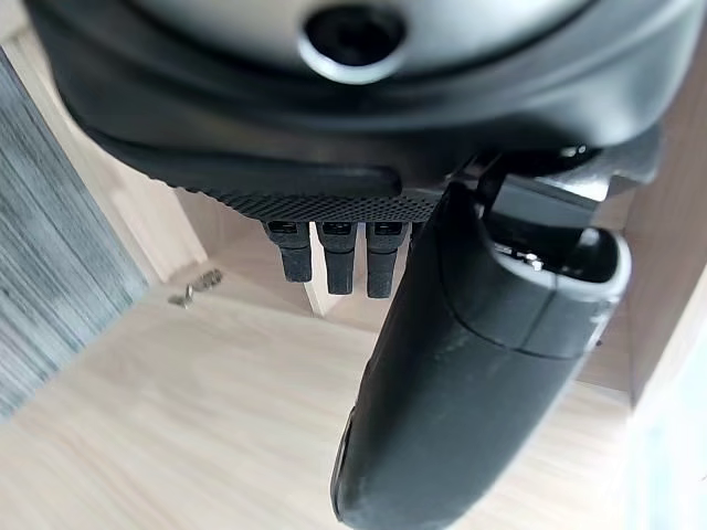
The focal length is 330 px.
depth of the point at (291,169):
6.1 cm
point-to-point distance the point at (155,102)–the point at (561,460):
33.8 cm
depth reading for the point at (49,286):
55.2 cm
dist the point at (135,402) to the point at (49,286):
32.2 cm
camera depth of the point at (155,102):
5.0 cm
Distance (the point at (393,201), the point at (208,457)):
35.8 cm
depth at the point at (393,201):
8.9 cm
